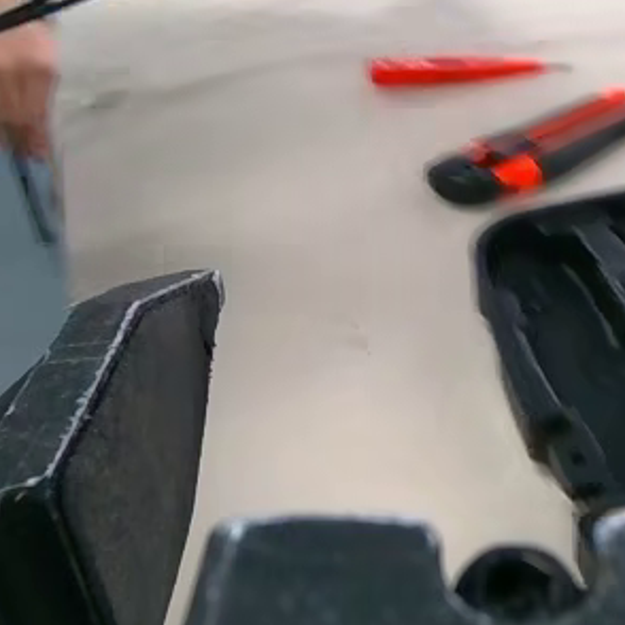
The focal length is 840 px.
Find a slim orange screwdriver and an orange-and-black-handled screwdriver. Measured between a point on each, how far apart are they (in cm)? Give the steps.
Slim orange screwdriver: pixel (438, 71), depth ≈ 45.8 cm
Orange-and-black-handled screwdriver: pixel (517, 160), depth ≈ 38.9 cm
Offset in the image plane ≈ 6.8 cm
Depth offset = 45.8 - 38.9 = 6.9 cm
Straight-line distance = √(offset in the image plane² + depth offset²) = √(6.8² + 6.9²) = 9.7 cm
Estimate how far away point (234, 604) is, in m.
0.048
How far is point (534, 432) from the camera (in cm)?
26.4
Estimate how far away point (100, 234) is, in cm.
36.8
